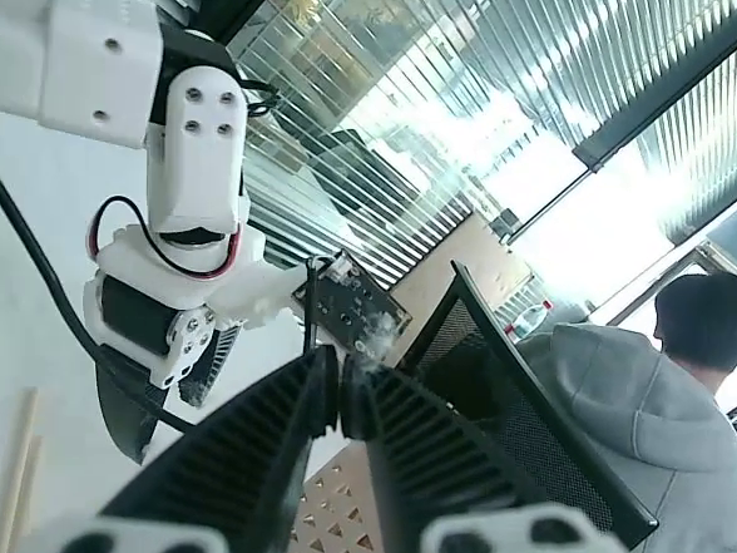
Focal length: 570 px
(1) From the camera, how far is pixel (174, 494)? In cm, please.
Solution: about 8.5 centimeters
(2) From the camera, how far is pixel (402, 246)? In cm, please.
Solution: about 155.6 centimeters
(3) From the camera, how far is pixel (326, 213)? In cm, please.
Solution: about 132.5 centimeters
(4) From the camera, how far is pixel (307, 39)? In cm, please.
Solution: about 99.0 centimeters
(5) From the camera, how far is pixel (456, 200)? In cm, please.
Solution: about 153.2 centimeters
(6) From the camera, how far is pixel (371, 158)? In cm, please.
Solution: about 127.2 centimeters
